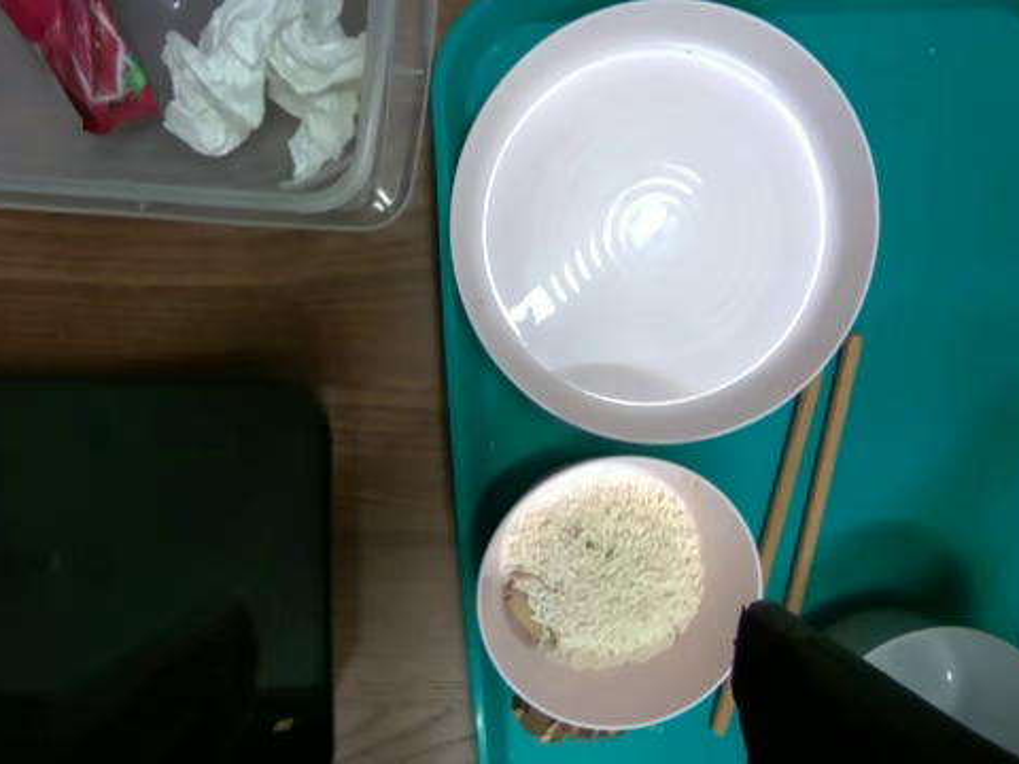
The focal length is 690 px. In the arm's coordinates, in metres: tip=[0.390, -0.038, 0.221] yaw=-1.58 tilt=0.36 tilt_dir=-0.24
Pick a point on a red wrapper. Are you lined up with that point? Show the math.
Red wrapper: pixel (94, 64)
Where the gripper would land: (455, 409)
Offset right in the image ≈ -0.137 m
Offset up in the image ≈ 0.136 m
Image right, in the arm's axes = (cos(yaw), sin(yaw)) = (cos(-1.58), sin(-1.58)) = (-0.009, -1.000)
Image up, in the arm's axes = (-sin(yaw), cos(yaw)) = (1.000, -0.009)
Move = offset right * image right + offset up * image up = -0.137 * (-0.009, -1.000) + 0.136 * (1.000, -0.009) = (0.137, 0.136) m
New position = tip + move = (0.390, -0.038) + (0.137, 0.136) = (0.527, 0.098) m
Length of the move = sqrt(0.137^2 + 0.136^2) = 0.193 m
Lined up (within 0.02 m)? 0.193 >= 0.02, so no
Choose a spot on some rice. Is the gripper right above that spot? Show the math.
Rice: pixel (603, 563)
Where the gripper would land: (455, 409)
Offset right in the image ≈ 0.067 m
Offset up in the image ≈ -0.068 m
Image right, in the arm's axes = (cos(yaw), sin(yaw)) = (cos(-1.58), sin(-1.58)) = (-0.009, -1.000)
Image up, in the arm's axes = (-sin(yaw), cos(yaw)) = (1.000, -0.009)
Move = offset right * image right + offset up * image up = 0.067 * (-0.009, -1.000) + (-0.068) * (1.000, -0.009) = (-0.069, -0.066) m
New position = tip + move = (0.390, -0.038) + (-0.069, -0.066) = (0.321, -0.104) m
Length of the move = sqrt((-0.069)^2 + (-0.066)^2) = 0.095 m
Lined up (within 0.02 m)? 0.095 >= 0.02, so no
